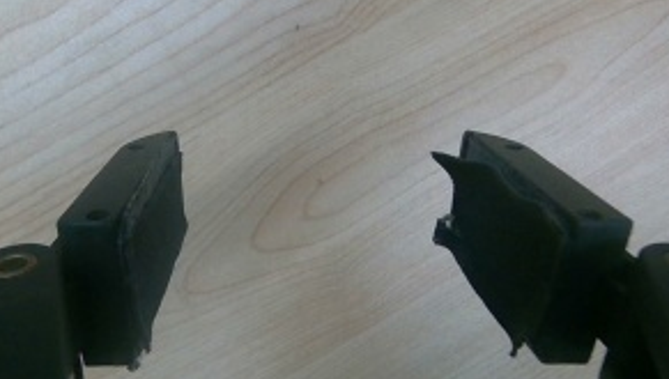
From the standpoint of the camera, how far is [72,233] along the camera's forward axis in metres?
0.071

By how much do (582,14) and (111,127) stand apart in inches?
6.76

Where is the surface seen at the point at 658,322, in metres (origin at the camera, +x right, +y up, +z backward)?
(0.040, -0.017, -0.067)

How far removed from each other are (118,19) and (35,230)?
8.3 cm

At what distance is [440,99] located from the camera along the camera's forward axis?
0.591ft

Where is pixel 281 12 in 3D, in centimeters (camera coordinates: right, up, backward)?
(-1.9, 6.3, -17.5)

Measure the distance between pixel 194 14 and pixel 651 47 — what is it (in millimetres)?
161

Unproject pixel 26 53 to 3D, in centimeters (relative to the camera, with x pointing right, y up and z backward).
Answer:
(-11.2, 5.0, -17.0)

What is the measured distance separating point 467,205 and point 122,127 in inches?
4.94

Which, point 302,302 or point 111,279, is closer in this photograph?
point 111,279

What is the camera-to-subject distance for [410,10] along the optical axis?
0.178 metres

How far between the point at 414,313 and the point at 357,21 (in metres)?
0.106

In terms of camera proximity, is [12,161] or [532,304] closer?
[532,304]

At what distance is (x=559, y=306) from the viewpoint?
0.271ft

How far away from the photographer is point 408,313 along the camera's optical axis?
0.600 ft

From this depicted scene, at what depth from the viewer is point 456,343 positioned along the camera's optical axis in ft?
0.605

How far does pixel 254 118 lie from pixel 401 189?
0.191 feet

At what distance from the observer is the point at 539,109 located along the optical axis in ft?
0.599

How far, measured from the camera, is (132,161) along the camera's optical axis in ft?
0.306

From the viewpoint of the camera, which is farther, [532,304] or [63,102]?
[63,102]

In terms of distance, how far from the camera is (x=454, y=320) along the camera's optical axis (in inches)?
7.25
